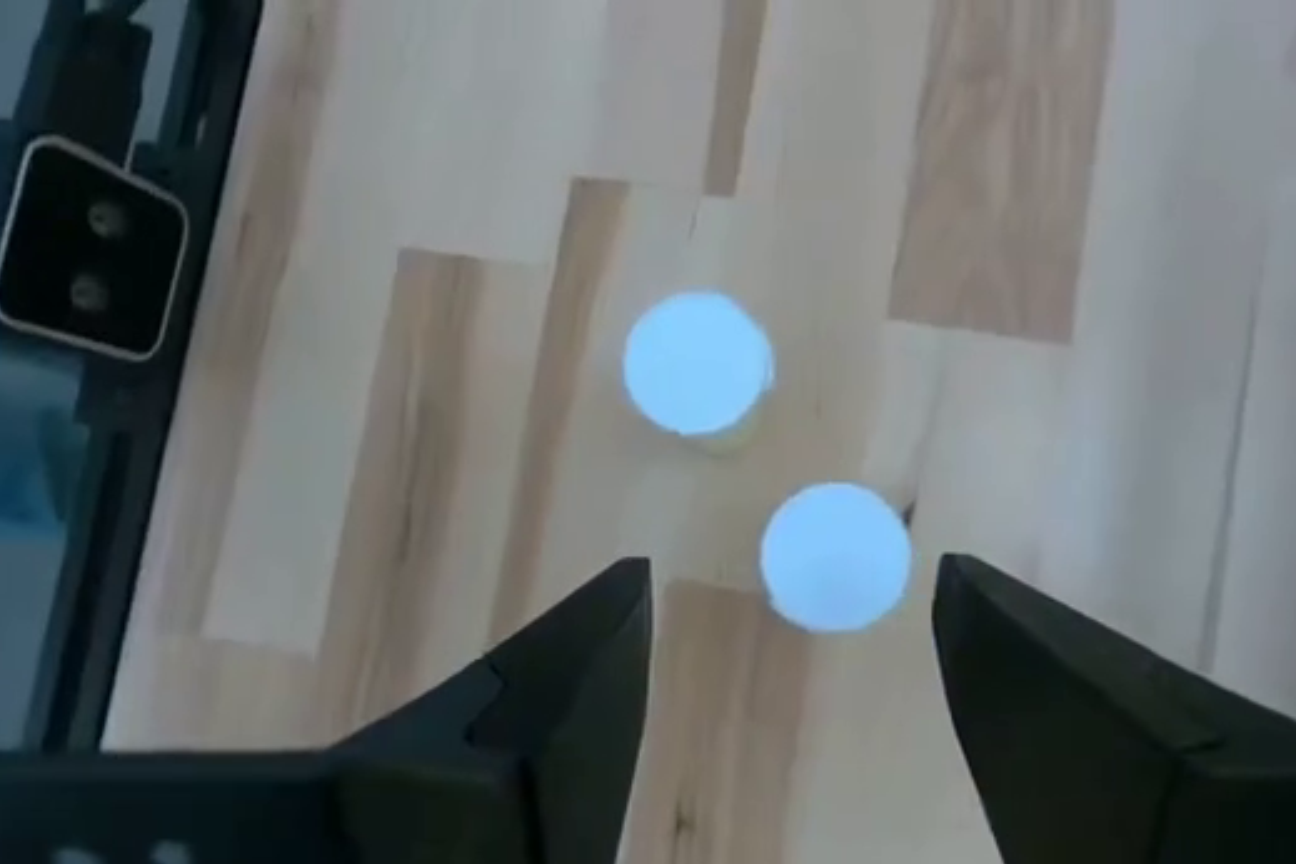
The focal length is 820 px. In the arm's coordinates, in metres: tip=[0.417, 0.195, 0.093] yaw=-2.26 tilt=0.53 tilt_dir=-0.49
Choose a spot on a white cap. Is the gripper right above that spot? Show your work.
White cap: pixel (837, 540)
Spot straight below the gripper: (803, 592)
Offset right in the image ≈ 0.006 m
Offset up in the image ≈ 0.009 m
Image right, in the arm's axes = (cos(yaw), sin(yaw)) = (cos(-2.26), sin(-2.26)) = (-0.636, -0.772)
Image up, in the arm's axes = (-sin(yaw), cos(yaw)) = (0.772, -0.636)
Move = offset right · image right + offset up · image up = 0.006 · (-0.636, -0.772) + 0.009 · (0.772, -0.636) = (0.003, -0.010) m
New position = tip + move = (0.417, 0.195) + (0.003, -0.010) = (0.420, 0.185) m
Length of the move = √(0.003² + (-0.010)²) = 0.010 m
Lined up (within 0.02 m)? 0.010 < 0.02, so yes
